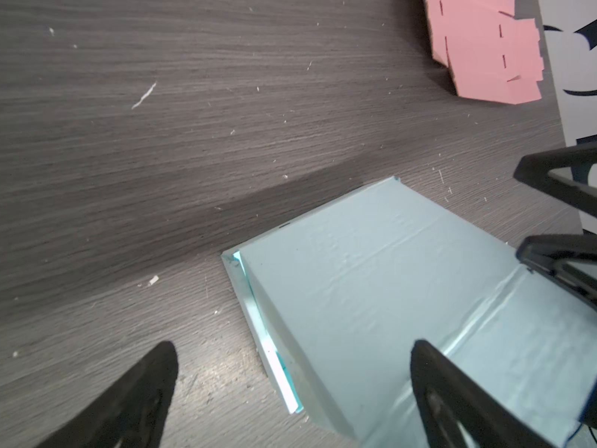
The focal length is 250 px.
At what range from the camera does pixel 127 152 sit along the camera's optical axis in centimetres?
15.9

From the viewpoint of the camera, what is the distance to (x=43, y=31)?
141mm

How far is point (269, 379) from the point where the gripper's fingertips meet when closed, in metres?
0.113

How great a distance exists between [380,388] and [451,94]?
0.347m

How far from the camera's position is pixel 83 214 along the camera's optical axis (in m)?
0.148

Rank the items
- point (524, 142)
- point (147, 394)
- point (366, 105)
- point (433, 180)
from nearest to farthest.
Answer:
1. point (147, 394)
2. point (366, 105)
3. point (433, 180)
4. point (524, 142)

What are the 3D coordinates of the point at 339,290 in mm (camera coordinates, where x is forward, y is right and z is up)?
(133, 21, -32)

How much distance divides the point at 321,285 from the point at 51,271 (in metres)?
0.155

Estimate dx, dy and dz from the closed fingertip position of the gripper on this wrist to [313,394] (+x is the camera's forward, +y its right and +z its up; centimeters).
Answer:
(1.1, 1.0, -1.9)

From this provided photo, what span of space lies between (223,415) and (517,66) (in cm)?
58.1

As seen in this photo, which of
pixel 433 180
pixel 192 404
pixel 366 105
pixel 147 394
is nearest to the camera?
pixel 147 394

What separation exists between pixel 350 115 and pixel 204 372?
0.239 m

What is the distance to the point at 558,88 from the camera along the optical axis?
0.507 meters

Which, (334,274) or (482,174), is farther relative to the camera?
(482,174)

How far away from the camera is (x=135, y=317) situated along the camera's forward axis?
0.160 meters

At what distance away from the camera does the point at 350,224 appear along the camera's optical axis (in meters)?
0.169

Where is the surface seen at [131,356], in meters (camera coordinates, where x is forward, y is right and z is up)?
(0.159, -0.106, -0.078)

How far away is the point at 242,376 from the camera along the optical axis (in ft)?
0.625

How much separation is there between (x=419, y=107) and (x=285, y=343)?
11.27 inches

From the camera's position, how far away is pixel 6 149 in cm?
13.3

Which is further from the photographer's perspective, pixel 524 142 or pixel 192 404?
pixel 524 142

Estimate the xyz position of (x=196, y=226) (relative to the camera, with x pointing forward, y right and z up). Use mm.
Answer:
(178, -73, -1)

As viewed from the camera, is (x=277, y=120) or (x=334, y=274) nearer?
(x=334, y=274)

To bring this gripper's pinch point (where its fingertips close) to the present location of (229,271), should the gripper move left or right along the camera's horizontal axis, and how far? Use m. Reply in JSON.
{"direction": "left", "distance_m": 0.046}

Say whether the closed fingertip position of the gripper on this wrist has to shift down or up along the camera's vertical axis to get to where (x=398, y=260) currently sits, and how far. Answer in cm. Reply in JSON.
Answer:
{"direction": "up", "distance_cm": 2.8}

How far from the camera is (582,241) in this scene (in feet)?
0.363

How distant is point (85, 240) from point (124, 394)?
4.49 inches
